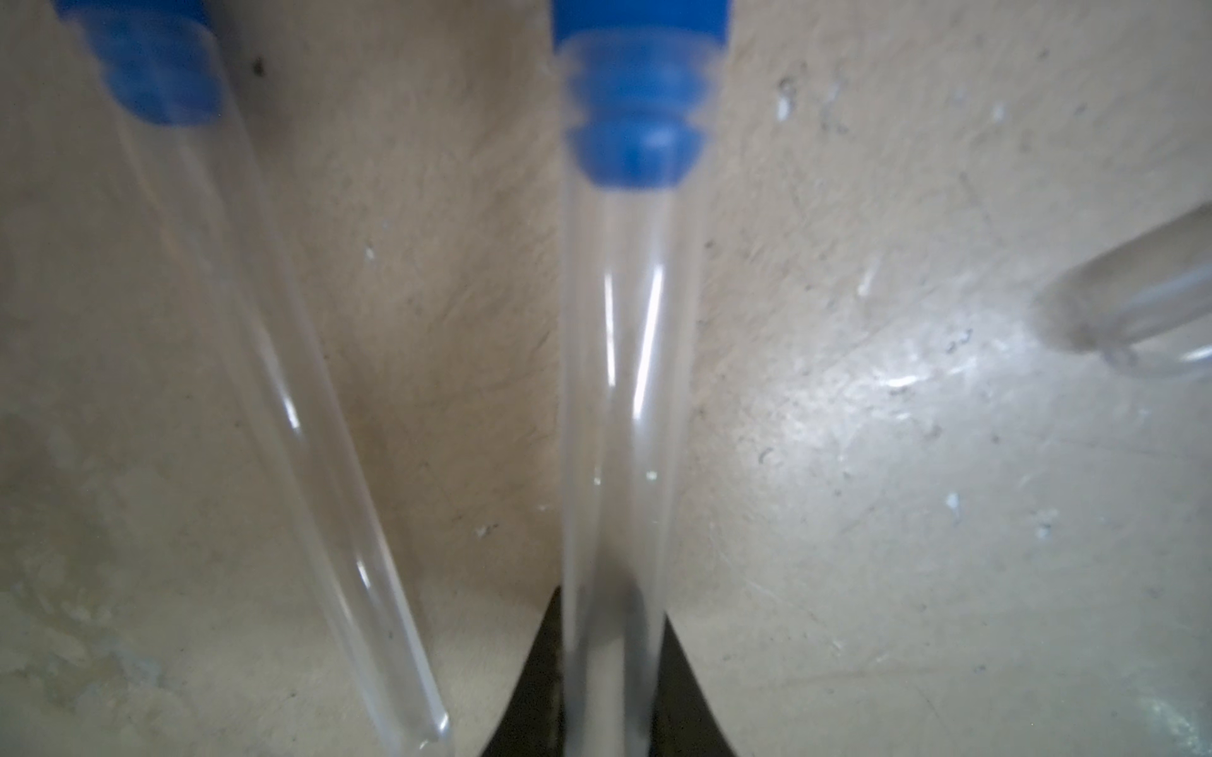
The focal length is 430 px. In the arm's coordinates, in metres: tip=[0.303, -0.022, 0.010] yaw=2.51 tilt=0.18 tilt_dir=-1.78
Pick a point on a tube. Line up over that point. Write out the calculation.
Tube: at (153, 48)
Where the gripper would land: (605, 606)
Offset right in the image ≈ -0.062 m
Offset up in the image ≈ 0.100 m
Image right, in the arm's axes = (cos(yaw), sin(yaw)) = (cos(2.51), sin(2.51)) = (-0.807, 0.590)
Image up, in the arm's axes = (-sin(yaw), cos(yaw)) = (-0.590, -0.807)
Move = offset right × image right + offset up × image up = -0.062 × (-0.807, 0.590) + 0.100 × (-0.590, -0.807) = (-0.009, -0.117) m
Goal = tip + move = (0.303, -0.022) + (-0.009, -0.117) = (0.294, -0.139) m
Length of the move = √((-0.009)² + (-0.117)²) = 0.117 m
Lined up before the move (within 0.02 m)? 0.117 ≥ 0.02, so no
